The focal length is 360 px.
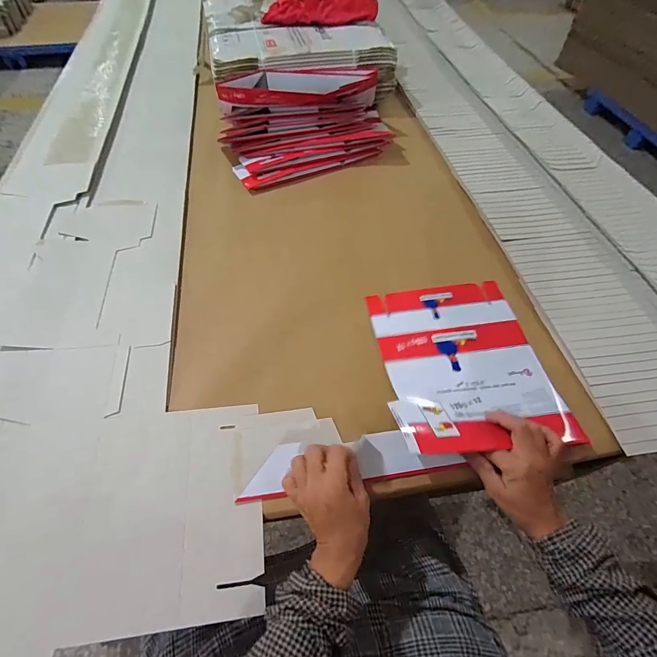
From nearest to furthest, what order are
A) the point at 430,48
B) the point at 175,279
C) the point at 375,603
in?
the point at 375,603 < the point at 175,279 < the point at 430,48

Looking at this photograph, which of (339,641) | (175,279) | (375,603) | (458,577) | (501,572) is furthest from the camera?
(501,572)

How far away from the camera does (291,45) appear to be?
90.7cm

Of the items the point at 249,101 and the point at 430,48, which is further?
the point at 430,48

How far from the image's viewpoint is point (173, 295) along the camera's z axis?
23.77 inches

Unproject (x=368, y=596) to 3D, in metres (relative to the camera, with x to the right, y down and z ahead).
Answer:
(0.052, 0.347, 0.471)

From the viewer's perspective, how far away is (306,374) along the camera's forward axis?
537 mm

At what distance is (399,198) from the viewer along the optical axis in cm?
77.1

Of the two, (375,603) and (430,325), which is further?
(430,325)

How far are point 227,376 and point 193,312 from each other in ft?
0.44

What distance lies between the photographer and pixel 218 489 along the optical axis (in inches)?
17.42

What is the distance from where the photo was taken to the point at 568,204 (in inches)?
30.83

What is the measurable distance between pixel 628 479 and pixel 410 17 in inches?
71.55

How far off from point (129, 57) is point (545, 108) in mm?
1284

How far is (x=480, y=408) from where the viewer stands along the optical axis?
50.0cm

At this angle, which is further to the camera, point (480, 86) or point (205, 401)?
point (480, 86)

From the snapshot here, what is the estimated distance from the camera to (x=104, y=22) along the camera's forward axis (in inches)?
53.07

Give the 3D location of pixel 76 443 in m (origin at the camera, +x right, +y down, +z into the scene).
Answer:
(-0.320, 0.146, 0.452)

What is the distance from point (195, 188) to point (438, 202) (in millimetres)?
517

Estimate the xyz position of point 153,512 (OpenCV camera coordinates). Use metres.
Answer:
(-0.203, 0.213, 0.415)

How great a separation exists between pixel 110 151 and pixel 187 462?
778mm

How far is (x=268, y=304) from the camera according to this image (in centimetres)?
62.0

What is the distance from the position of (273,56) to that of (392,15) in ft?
3.04
